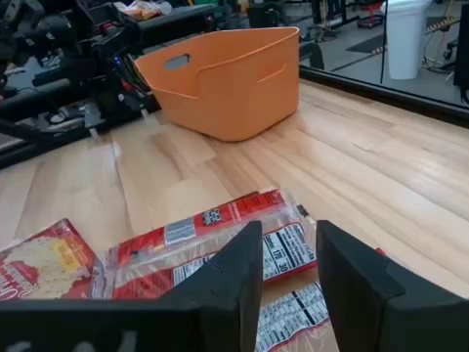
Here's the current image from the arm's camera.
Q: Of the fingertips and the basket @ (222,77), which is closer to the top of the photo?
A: the basket @ (222,77)
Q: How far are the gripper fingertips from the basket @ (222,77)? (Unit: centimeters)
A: 35
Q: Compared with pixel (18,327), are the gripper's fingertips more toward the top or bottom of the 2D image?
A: top
